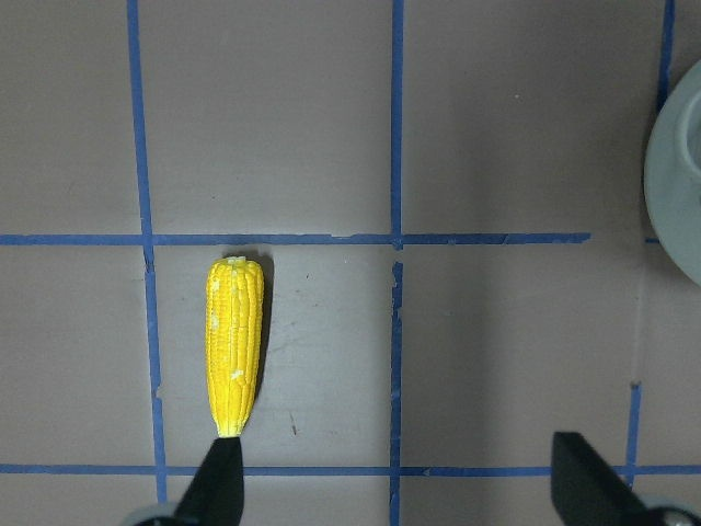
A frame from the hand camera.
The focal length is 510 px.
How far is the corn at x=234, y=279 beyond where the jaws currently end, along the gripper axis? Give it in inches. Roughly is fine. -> 11
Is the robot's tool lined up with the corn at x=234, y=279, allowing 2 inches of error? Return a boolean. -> false
